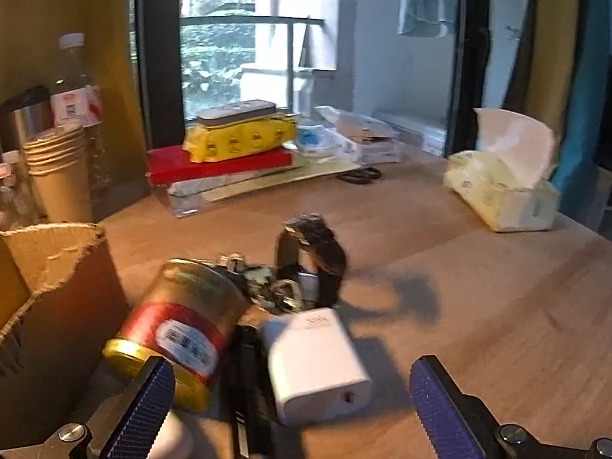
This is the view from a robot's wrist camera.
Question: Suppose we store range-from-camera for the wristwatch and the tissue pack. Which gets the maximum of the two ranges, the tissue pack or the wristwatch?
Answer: The tissue pack.

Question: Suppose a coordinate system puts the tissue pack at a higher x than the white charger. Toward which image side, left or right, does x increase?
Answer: Right.

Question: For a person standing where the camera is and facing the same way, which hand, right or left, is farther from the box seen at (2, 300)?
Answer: Right.

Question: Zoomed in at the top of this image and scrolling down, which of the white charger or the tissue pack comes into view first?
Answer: The tissue pack.

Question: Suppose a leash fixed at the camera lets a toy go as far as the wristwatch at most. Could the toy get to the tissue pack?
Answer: No.

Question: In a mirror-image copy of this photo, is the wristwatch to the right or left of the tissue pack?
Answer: Right.

